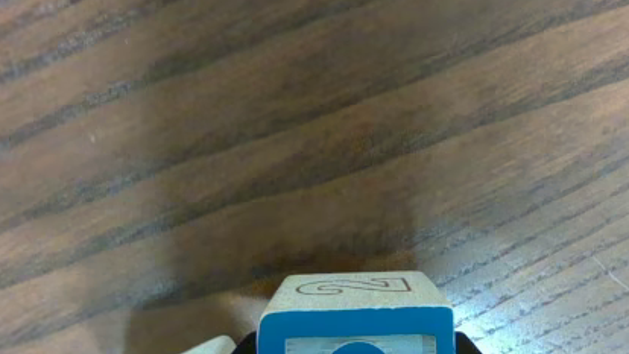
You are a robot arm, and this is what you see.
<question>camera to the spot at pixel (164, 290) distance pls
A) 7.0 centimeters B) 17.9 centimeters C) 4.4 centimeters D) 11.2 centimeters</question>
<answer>D</answer>
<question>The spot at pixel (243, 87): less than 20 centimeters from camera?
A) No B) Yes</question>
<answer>B</answer>
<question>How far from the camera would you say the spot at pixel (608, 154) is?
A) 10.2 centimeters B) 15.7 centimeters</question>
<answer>A</answer>
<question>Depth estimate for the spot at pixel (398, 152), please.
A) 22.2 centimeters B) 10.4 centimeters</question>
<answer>B</answer>
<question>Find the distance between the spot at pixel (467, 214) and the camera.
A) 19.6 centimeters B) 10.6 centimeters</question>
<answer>B</answer>
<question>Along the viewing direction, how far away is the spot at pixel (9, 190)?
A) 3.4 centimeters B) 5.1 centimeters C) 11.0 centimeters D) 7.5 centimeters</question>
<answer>C</answer>
